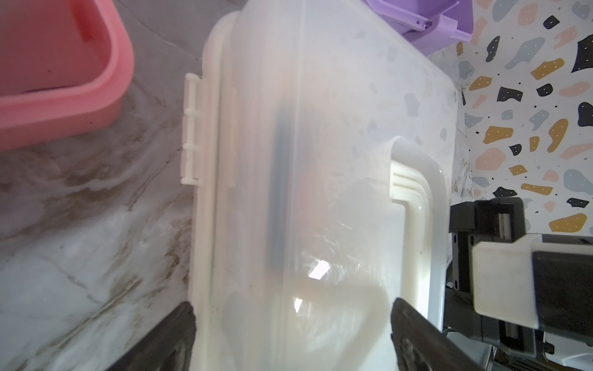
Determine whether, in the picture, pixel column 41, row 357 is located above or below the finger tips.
below

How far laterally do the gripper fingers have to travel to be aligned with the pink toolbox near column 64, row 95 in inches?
left by 3.2 inches

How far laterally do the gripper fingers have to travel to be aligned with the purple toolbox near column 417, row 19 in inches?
right by 4.9 inches

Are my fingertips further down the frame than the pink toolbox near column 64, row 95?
yes

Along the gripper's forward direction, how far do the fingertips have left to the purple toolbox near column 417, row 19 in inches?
7.7 inches

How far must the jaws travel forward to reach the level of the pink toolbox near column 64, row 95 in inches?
0.7 inches

